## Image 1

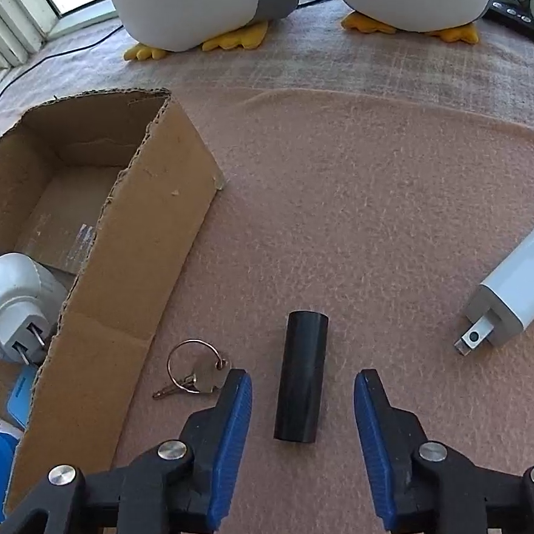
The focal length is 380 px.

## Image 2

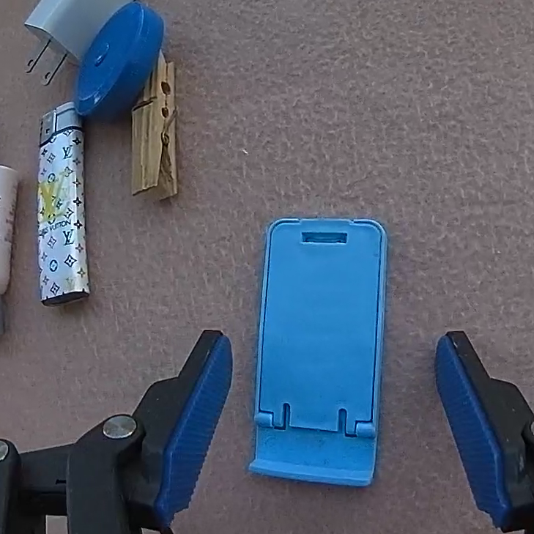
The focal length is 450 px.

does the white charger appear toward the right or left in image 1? Right
